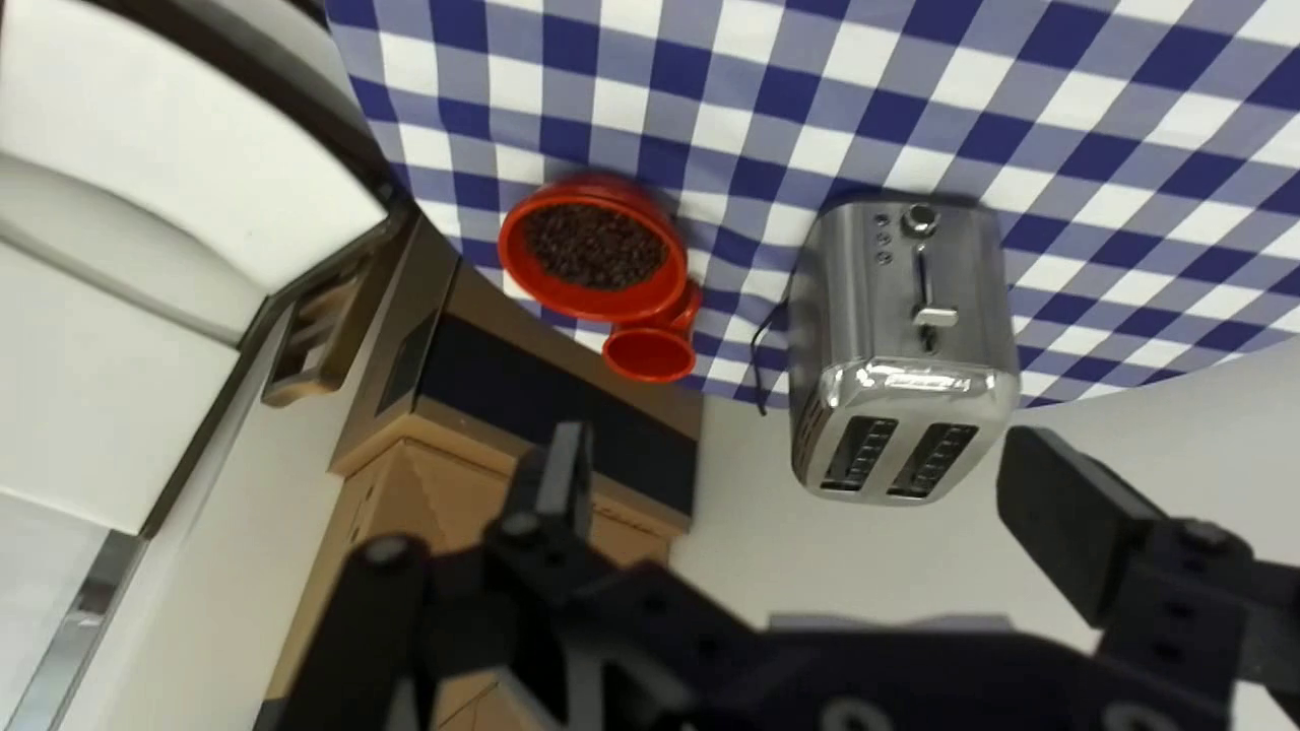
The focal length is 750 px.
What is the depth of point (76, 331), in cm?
106.0
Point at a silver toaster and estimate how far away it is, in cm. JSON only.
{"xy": [905, 367], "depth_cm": 53.4}
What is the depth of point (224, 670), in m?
1.075
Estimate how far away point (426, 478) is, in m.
1.088
